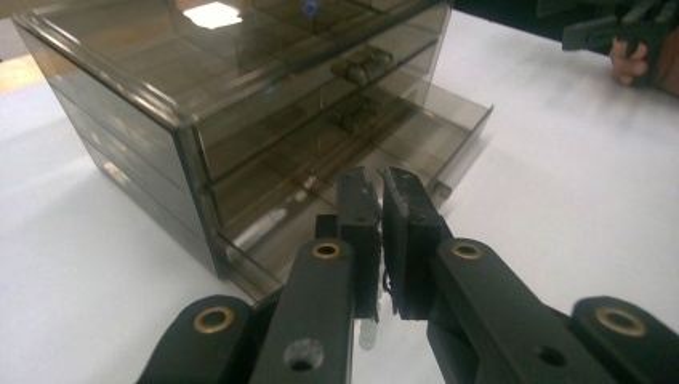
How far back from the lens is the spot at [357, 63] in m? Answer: 0.193
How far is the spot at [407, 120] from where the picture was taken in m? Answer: 0.306
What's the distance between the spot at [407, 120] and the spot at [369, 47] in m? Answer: 0.122
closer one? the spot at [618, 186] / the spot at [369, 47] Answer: spot at [369, 47]
